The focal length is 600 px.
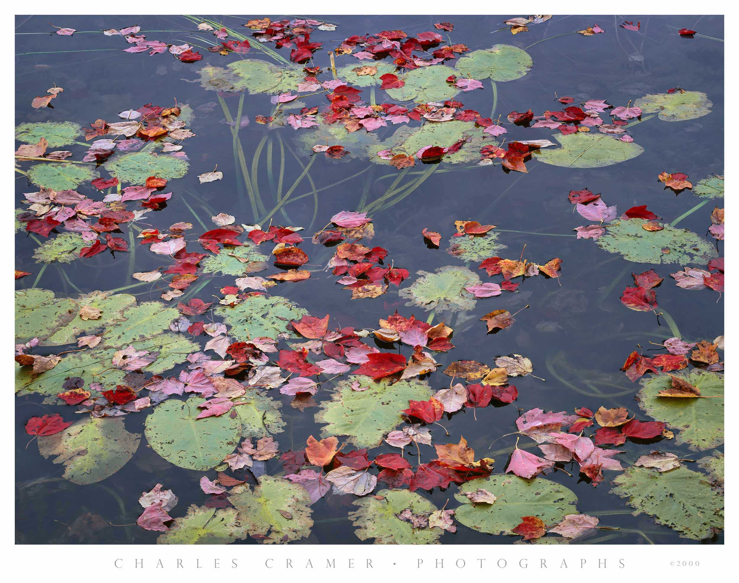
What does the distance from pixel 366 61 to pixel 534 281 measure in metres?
2.22

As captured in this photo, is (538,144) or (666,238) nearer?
(666,238)

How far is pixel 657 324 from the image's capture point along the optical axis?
2.15m

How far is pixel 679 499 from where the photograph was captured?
5.39 ft

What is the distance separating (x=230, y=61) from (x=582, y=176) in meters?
2.39

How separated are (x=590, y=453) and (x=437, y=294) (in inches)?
31.6

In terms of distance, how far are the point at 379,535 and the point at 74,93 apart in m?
3.26

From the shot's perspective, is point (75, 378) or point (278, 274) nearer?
point (75, 378)

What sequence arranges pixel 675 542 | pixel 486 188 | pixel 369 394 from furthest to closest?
pixel 486 188 > pixel 369 394 > pixel 675 542

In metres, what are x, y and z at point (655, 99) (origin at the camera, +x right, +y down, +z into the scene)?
(1.59, -1.07, 3.36)

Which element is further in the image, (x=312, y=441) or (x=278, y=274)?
(x=278, y=274)

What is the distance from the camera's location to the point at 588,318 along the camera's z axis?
219cm

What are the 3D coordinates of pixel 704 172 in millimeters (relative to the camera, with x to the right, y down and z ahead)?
(1571, -559, 2824)

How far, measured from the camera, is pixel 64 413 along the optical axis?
194cm

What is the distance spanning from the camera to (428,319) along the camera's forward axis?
220 cm

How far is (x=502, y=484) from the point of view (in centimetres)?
170

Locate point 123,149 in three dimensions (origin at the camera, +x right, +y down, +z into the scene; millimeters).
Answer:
(-1292, -748, 3166)

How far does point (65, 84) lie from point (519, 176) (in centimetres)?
279

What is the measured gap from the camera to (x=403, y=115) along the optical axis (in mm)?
3324

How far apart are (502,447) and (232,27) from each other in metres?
3.72

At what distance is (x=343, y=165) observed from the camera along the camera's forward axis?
9.80 ft

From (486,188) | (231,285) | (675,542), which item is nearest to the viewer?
(675,542)

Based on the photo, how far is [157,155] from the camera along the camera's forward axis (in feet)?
10.2
